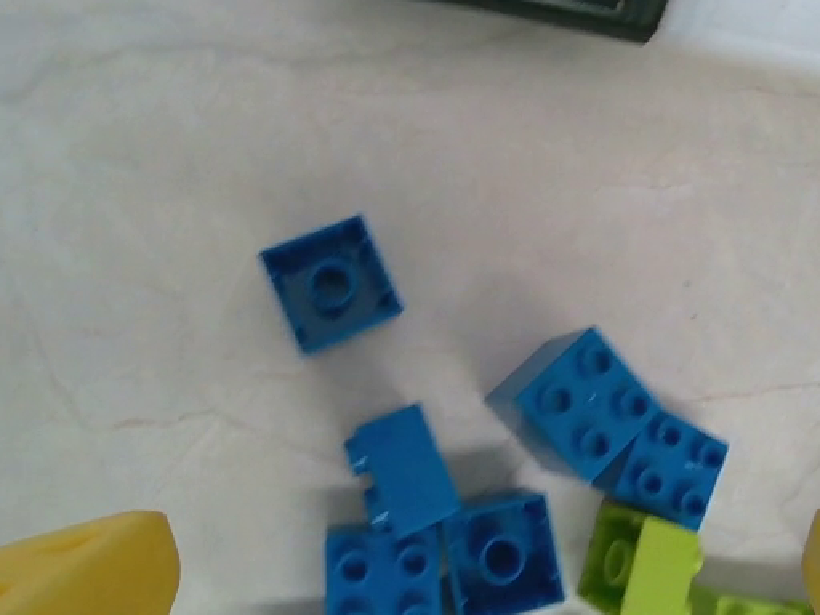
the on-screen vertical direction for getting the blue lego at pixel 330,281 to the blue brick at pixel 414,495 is down
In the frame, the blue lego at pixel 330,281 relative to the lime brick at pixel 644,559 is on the left.
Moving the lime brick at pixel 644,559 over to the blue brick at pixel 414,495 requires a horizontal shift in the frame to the left.
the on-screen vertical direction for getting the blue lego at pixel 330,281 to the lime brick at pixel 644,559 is down
